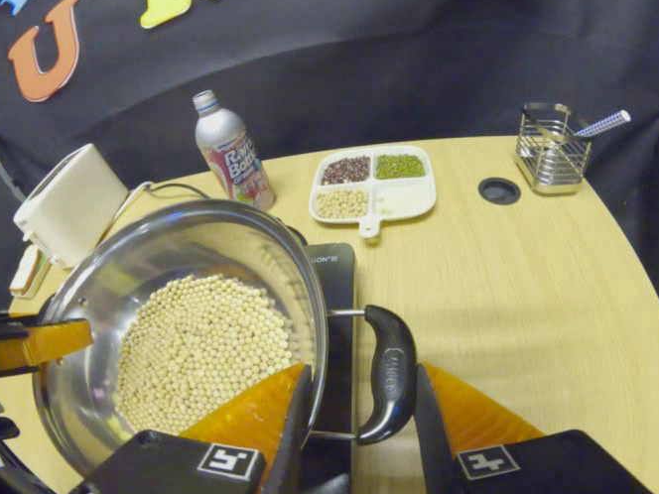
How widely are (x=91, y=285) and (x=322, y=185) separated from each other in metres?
0.320

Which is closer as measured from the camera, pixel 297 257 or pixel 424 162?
pixel 297 257

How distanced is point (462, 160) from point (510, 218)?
0.136 meters

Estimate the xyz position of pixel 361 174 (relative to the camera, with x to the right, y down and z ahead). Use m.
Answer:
(0.042, -0.111, 0.418)

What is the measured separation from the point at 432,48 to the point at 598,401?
58.2 centimetres

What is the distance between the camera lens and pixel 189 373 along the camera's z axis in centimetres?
21.2

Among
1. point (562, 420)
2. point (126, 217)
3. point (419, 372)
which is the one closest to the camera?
point (419, 372)

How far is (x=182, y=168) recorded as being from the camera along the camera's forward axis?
2.226 ft

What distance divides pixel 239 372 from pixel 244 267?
0.093 metres

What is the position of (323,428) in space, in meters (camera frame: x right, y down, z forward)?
(-0.007, 0.135, 0.179)

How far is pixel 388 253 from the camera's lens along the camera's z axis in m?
0.325

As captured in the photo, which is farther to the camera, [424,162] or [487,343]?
[424,162]

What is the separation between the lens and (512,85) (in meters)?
0.428

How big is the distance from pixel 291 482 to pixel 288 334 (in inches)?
5.80

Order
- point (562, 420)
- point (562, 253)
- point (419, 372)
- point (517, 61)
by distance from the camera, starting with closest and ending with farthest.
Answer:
point (419, 372), point (562, 420), point (562, 253), point (517, 61)

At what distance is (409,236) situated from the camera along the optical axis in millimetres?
334

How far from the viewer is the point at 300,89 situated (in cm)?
51.3

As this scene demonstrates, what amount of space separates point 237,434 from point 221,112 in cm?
36.2

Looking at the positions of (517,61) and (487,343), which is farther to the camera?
(517,61)

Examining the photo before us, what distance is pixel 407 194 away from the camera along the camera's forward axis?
1.197ft

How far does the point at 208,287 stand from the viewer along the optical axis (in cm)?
26.0

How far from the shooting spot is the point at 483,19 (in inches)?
13.28

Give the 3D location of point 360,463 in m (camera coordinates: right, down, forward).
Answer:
(0.018, 0.180, 0.182)
